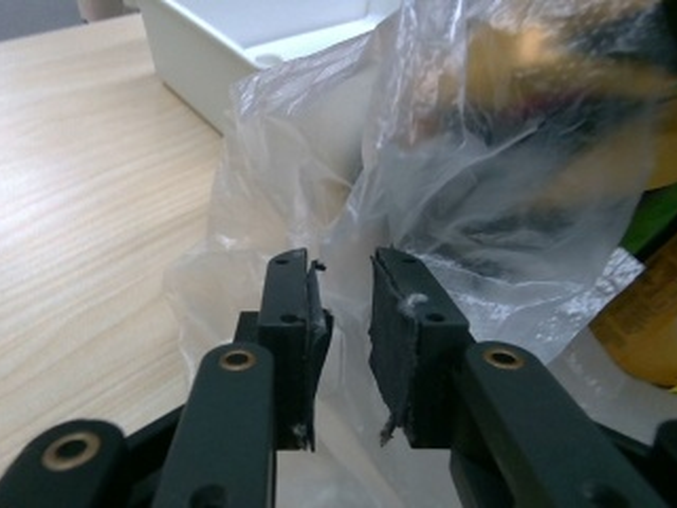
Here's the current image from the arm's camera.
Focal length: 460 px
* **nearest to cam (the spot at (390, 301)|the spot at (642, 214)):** the spot at (390, 301)
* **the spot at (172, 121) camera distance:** 33.5 cm
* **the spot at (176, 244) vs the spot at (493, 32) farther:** the spot at (176, 244)
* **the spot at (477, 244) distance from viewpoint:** 14.1 cm
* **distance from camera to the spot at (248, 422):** 5.7 cm
